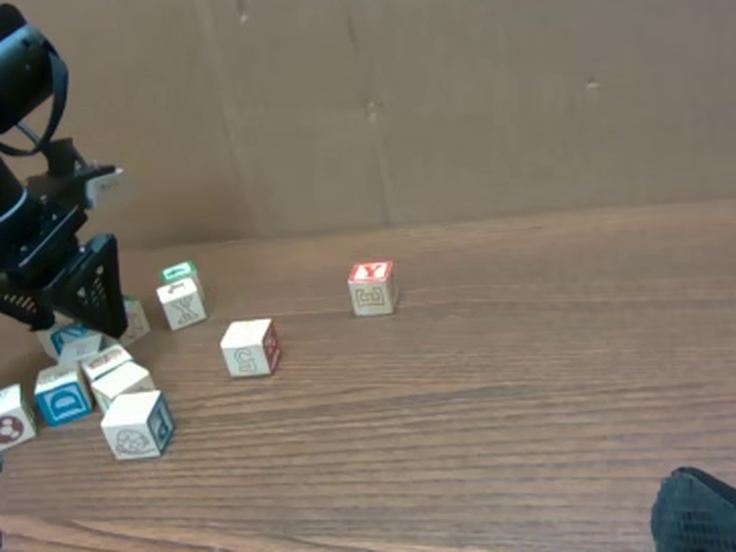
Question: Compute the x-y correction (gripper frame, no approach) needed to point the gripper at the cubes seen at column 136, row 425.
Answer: left by 125 millimetres / down by 184 millimetres

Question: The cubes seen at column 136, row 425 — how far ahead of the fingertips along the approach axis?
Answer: about 244 millimetres

